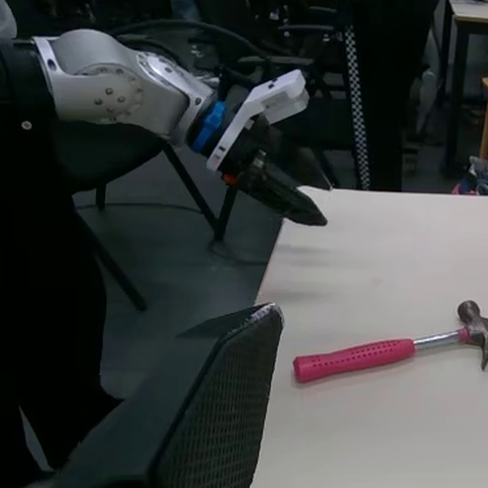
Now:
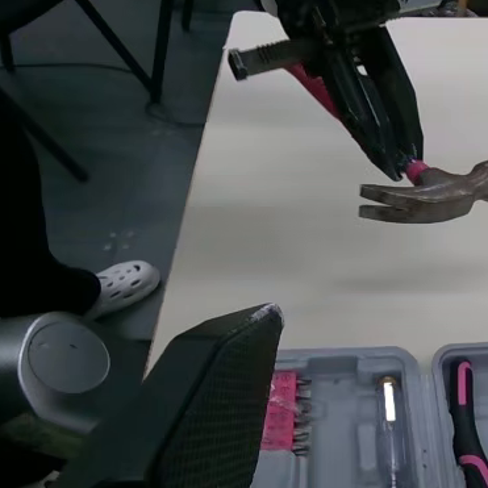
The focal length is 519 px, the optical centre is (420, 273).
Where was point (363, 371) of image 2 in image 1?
out of view
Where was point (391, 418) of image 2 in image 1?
out of view
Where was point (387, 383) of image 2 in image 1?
out of view
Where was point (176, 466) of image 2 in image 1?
on the gripper
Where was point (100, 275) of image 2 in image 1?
hidden
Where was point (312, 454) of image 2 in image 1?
out of view
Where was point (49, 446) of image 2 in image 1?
out of view
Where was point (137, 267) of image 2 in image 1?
hidden
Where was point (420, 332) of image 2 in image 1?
out of view
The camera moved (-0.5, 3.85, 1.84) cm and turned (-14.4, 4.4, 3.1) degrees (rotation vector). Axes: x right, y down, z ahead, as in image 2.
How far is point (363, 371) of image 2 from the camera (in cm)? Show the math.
Same point in image 1: out of view, so can't triangulate
Depth by eye ~ 28.7 cm
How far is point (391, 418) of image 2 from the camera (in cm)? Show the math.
Same point in image 1: out of view, so can't triangulate
Depth by eye ~ 27.3 cm
